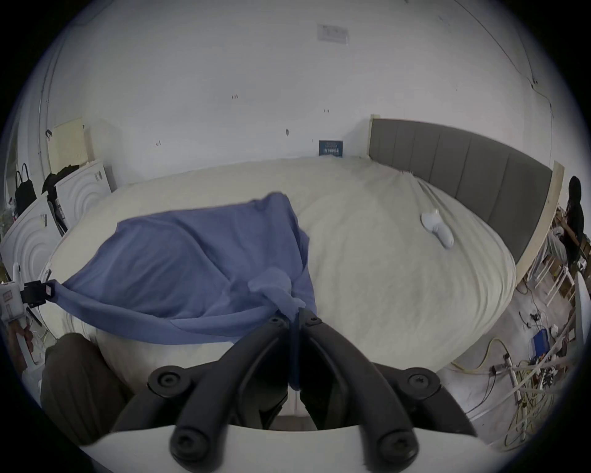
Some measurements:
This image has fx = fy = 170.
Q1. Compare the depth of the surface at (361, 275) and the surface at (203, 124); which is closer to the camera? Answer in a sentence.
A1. It's the surface at (361, 275).

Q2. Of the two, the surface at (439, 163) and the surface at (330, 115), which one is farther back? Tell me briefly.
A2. The surface at (330, 115).

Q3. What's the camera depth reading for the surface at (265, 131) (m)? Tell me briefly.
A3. Around 1.035 metres.

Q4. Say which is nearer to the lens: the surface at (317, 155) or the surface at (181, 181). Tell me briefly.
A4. Going with the surface at (181, 181).

